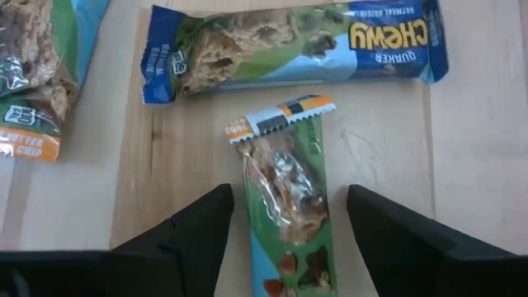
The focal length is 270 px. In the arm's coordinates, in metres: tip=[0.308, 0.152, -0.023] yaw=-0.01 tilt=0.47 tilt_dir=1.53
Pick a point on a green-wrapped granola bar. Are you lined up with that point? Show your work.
Green-wrapped granola bar: at (287, 194)
Spot straight below the gripper: (290, 196)
Offset right in the picture ≈ -0.003 m
Offset up in the picture ≈ 0.002 m
Picture right, in the arm's axes = (cos(yaw), sin(yaw)) = (cos(-0.01), sin(-0.01)) = (1.000, -0.010)
Picture up, in the arm's axes = (-sin(yaw), cos(yaw)) = (0.010, 1.000)
Move = offset right × picture right + offset up × picture up = -0.003 × (1.000, -0.010) + 0.002 × (0.010, 1.000) = (-0.003, 0.002) m
Target = tip + move = (0.308, 0.152) + (-0.003, 0.002) = (0.305, 0.154) m
Distance to move = √((-0.003)² + 0.002²) = 0.004 m
Lined up (within 0.02 m)? 0.004 < 0.02, so yes
